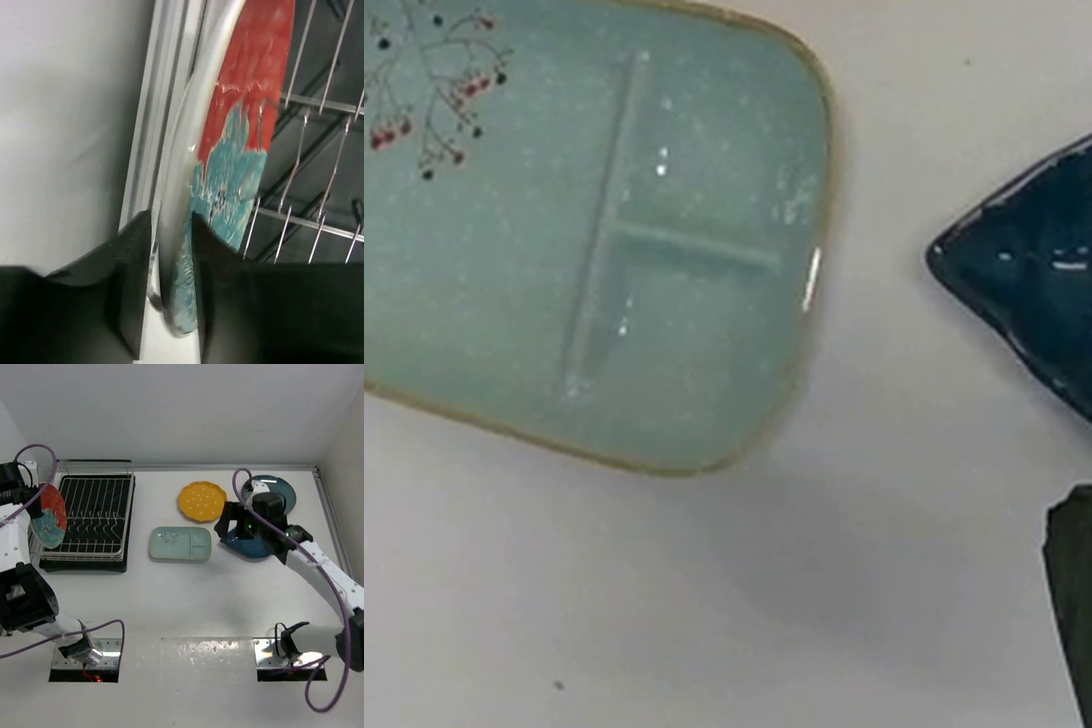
Relative to the camera, the pale blue divided plate at 514,213 sits at a depth of 14.3 inches.
The scene depth at the point at 1023,572 is 12.5 inches.
Comparing the point at 379,668 with the point at 915,624, the nearer to the camera is the point at 915,624.
Going straight from the point at 379,668 to the pale blue divided plate at 514,213 covers 6.3 inches.
The distance between the lens and the point at 936,382 is 12.9 inches.
The distance from the camera to the point at 1012,182 is 11.7 inches.
In camera coordinates, the point at 1038,668 has a depth of 12.5 inches.
